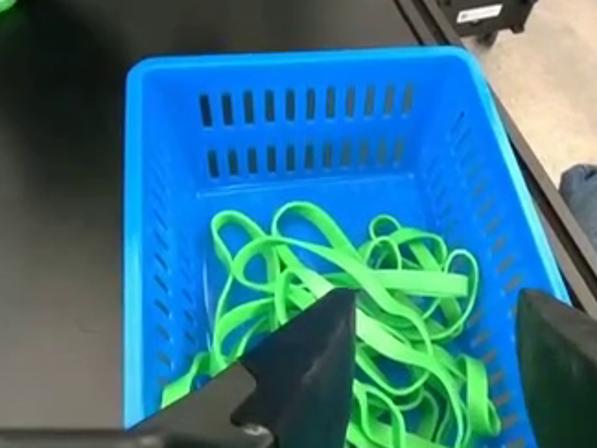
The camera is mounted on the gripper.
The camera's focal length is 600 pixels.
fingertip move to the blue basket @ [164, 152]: 79 mm to the left / 9 mm up / 85 mm forward.
